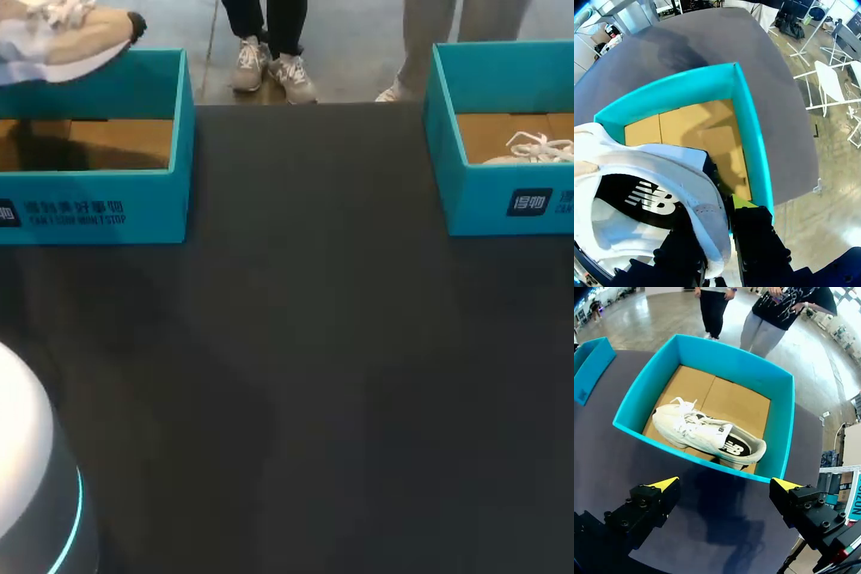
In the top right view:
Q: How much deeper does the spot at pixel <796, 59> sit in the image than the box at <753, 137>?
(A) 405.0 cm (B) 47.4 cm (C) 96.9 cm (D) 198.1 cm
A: (C) 96.9 cm
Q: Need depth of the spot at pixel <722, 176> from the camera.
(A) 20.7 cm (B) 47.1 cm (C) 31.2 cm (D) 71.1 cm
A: (C) 31.2 cm
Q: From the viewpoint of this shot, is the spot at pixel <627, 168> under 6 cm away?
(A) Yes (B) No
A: (B) No
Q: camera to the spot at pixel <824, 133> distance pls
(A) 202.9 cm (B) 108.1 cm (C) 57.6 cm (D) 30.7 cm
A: (B) 108.1 cm
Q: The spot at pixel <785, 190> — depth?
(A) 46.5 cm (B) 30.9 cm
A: (B) 30.9 cm
